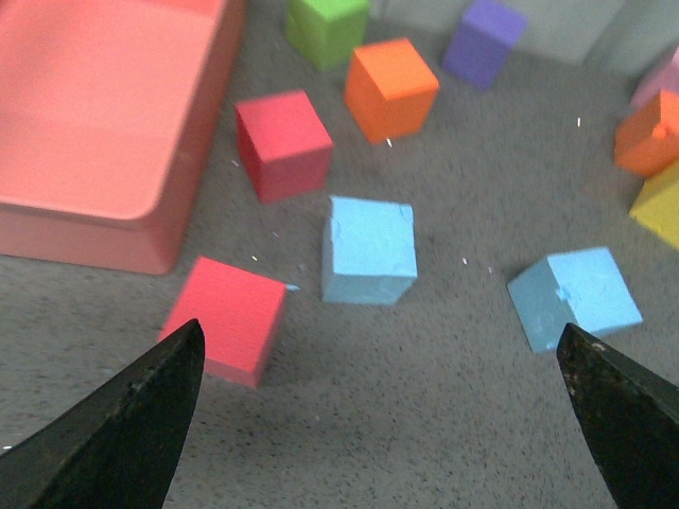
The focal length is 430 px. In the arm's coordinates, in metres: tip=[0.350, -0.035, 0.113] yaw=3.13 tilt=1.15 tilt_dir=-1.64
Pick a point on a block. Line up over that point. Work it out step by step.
Block: pixel (576, 286)
Spot straight below the gripper: (302, 480)
Gap right in the image: about 0.189 m
Gap up in the image: about 0.123 m
Image right, in the arm's axes = (cos(yaw), sin(yaw)) = (cos(3.13), sin(3.13)) = (-1.000, 0.012)
Image up, in the arm's axes = (-sin(yaw), cos(yaw)) = (-0.012, -1.000)
Move = gap right * image right + gap up * image up = 0.189 * (-1.000, 0.012) + 0.123 * (-0.012, -1.000) = (-0.190, -0.121) m
Goal = tip + move = (0.350, -0.035) + (-0.190, -0.121) = (0.160, -0.156) m
Length of the move = sqrt((-0.190)^2 + (-0.121)^2) = 0.225 m
Lined up before moving (within 0.02 m)? 0.225 >= 0.02, so no
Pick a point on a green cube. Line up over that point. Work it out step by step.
Green cube: pixel (324, 29)
Spot straight below the gripper: (302, 480)
Gap right in the image: about -0.011 m (measured in the arm's xy plane; from this camera angle, the point appears right of the landing spot)
Gap up in the image: about 0.388 m
Image right, in the arm's axes = (cos(yaw), sin(yaw)) = (cos(3.13), sin(3.13)) = (-1.000, 0.012)
Image up, in the arm's axes = (-sin(yaw), cos(yaw)) = (-0.012, -1.000)
Move = gap right * image right + gap up * image up = -0.011 * (-1.000, 0.012) + 0.388 * (-0.012, -1.000) = (0.006, -0.388) m
Goal = tip + move = (0.350, -0.035) + (0.006, -0.388) = (0.356, -0.423) m
Length of the move = sqrt(0.006^2 + (-0.388)^2) = 0.388 m
Lined up before moving (within 0.02 m)? 0.388 >= 0.02, so no
